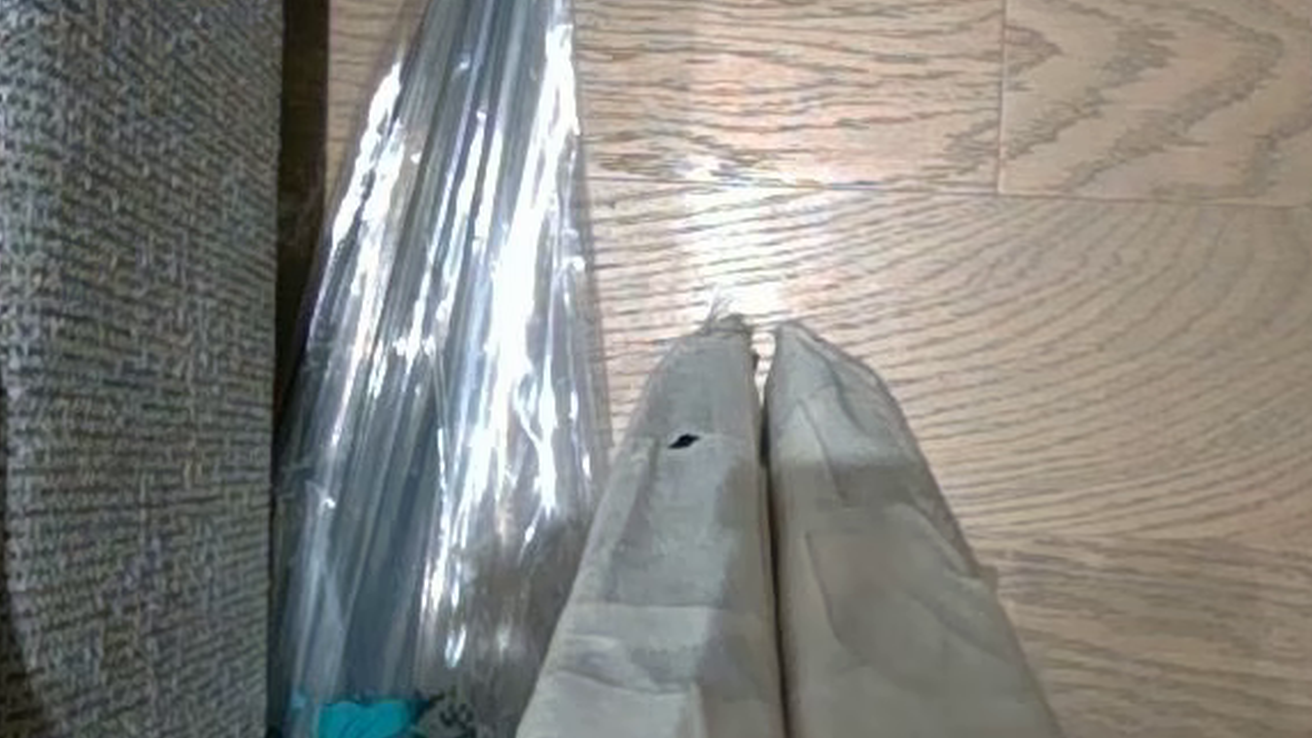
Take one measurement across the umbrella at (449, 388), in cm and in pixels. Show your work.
True span ≈ 11.0 cm
Opposite edges: (300, 372), (596, 405)
Apparent span = √((596 - 300)² + (405 - 372)²) = 298 px
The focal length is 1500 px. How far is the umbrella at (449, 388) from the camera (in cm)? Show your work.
Depth = focal length · true span / apparent span = 1500 · 11.0 / 298 = 55.4 cm
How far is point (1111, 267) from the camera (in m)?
0.58
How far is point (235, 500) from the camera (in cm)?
42.6
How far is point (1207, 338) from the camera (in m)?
0.58
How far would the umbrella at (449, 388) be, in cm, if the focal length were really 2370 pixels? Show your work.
Depth = focal length · true span / apparent span = 2370 · 11.0 / 298 = 87.5 cm
